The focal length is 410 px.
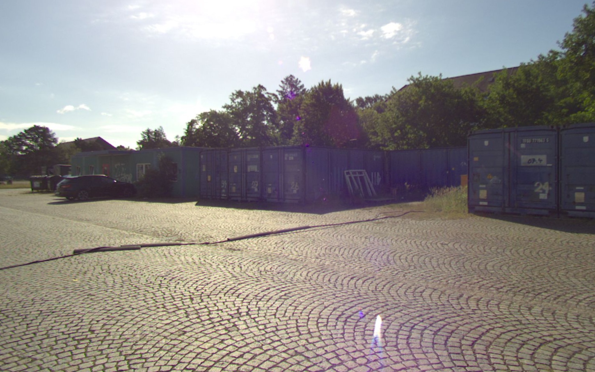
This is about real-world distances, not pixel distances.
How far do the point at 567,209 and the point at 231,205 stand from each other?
45.7 ft

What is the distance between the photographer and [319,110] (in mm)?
49588

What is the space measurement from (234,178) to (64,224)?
27.3 ft

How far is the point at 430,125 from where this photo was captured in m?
32.8

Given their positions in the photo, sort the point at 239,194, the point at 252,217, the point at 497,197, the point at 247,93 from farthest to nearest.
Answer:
the point at 247,93 → the point at 239,194 → the point at 252,217 → the point at 497,197

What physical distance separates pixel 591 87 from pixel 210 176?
2517cm

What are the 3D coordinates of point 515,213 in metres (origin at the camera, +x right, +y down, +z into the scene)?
(6.45, 0.78, 11.93)

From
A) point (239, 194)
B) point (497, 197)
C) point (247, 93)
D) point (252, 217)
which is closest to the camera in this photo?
point (497, 197)

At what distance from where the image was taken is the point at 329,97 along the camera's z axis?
1925 inches

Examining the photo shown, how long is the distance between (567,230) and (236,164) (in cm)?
1464

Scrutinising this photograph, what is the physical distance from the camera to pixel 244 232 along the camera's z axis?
10844 mm

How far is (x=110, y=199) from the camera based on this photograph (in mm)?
26208

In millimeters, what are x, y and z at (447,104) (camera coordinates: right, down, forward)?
(12488, -6637, 33432)

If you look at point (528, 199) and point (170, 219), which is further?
point (170, 219)

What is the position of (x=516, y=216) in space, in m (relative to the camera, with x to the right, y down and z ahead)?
(6.54, 0.88, 12.06)

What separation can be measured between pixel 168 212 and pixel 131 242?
22.5ft

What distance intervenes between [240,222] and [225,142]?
44.3 metres

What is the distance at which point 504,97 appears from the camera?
2924cm

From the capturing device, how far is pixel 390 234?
9701 millimetres

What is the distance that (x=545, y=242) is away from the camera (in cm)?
790

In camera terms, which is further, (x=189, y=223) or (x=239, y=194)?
(x=239, y=194)

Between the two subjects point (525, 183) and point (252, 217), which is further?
point (252, 217)

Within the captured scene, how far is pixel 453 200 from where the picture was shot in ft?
48.3
